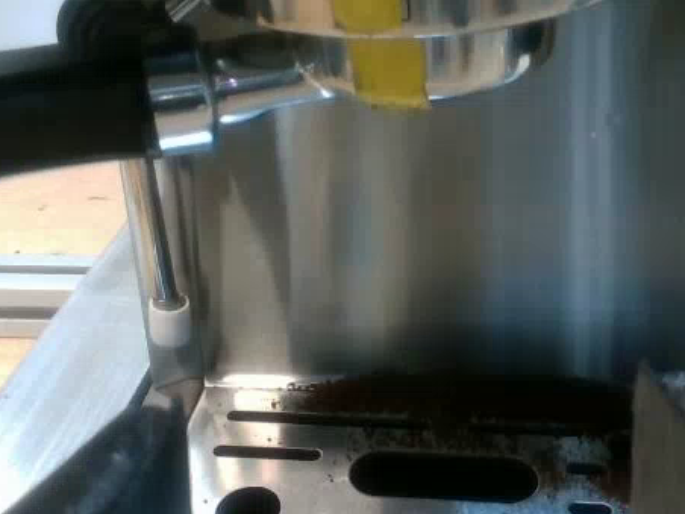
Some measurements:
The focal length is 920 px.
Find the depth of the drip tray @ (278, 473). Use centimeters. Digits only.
28.9
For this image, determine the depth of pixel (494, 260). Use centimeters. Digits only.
28.8
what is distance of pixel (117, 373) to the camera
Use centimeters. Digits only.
35.3
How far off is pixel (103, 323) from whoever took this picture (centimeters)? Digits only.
38.2
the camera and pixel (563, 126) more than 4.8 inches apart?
Yes
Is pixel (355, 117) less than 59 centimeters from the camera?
Yes
